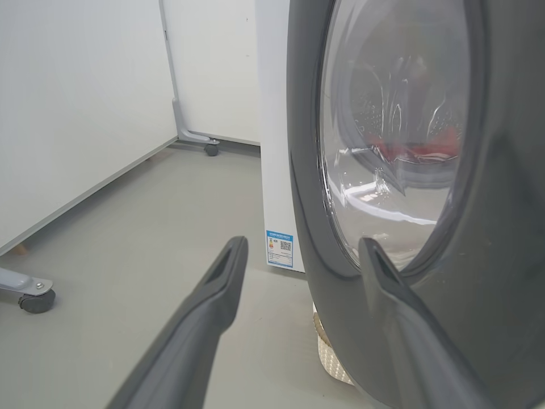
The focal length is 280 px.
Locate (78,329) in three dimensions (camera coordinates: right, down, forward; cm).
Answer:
(-37.5, 24.3, 57.9)

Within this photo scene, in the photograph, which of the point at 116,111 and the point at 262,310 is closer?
the point at 262,310

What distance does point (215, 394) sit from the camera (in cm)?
47.9

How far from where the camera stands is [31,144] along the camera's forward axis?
0.714 metres

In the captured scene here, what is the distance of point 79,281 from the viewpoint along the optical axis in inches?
26.76

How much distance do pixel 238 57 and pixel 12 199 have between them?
0.744m

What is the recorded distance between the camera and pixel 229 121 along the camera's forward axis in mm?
1134

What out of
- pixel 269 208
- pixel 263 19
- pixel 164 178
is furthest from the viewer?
pixel 164 178

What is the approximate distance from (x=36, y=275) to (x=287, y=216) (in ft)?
1.981

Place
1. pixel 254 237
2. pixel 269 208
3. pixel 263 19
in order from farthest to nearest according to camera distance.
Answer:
pixel 254 237
pixel 269 208
pixel 263 19

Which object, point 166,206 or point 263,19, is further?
point 166,206

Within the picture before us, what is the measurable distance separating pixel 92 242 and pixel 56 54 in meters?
0.477

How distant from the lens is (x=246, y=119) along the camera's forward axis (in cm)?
110.0

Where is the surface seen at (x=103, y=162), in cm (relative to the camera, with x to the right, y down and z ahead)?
(-52.5, -13.3, 92.6)

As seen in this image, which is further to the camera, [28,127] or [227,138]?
[227,138]

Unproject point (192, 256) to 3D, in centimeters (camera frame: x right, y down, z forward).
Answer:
(-20.4, 13.5, 75.2)

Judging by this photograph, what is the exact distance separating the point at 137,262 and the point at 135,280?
0.212 feet

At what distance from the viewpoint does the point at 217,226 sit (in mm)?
844

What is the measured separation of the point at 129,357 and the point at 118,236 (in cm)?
37.1

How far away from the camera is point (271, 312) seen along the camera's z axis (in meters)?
0.604

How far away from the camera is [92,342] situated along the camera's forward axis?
1.834 feet

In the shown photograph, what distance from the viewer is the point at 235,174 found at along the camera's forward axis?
108.1 cm

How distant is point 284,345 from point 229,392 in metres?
0.122
